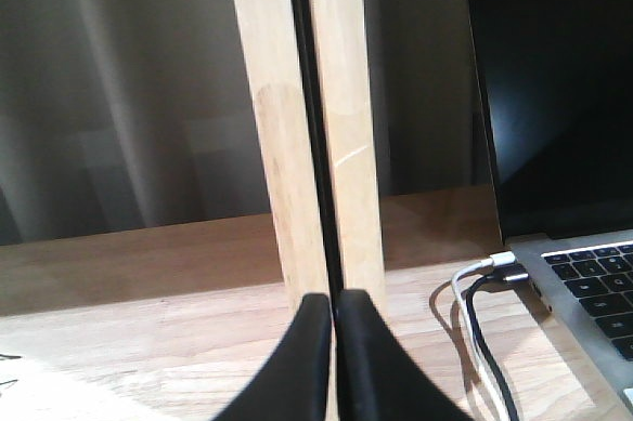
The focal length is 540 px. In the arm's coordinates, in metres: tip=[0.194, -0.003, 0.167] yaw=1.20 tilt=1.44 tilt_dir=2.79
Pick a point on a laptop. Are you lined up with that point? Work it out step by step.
Laptop: at (583, 41)
Spot straight below the gripper: below the image
Gap right in the image ≈ 0.196 m
Gap up in the image ≈ 0.336 m
Image right, in the arm's axes = (cos(yaw), sin(yaw)) = (cos(1.20), sin(1.20)) = (0.362, 0.932)
Image up, in the arm's axes = (-sin(yaw), cos(yaw)) = (-0.932, 0.362)
Move = gap right × image right + gap up × image up = 0.196 × (0.362, 0.932) + 0.336 × (-0.932, 0.362) = (-0.242, 0.304) m
New position = tip + move = (0.194, -0.003) + (-0.242, 0.304) = (-0.048, 0.301) m
Length of the move = √((-0.242)² + 0.304²) = 0.389 m
Lined up (within 0.02 m)? 0.389 ≥ 0.02, so no
